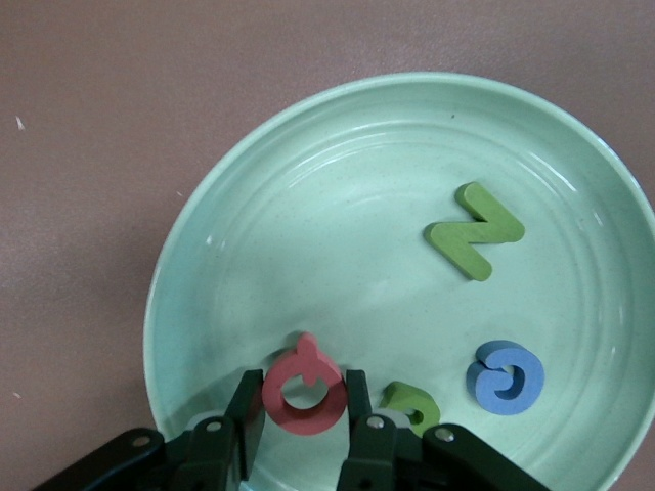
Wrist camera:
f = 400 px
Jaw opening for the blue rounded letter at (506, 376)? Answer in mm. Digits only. 31
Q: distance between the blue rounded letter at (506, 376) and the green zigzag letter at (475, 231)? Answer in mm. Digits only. 64
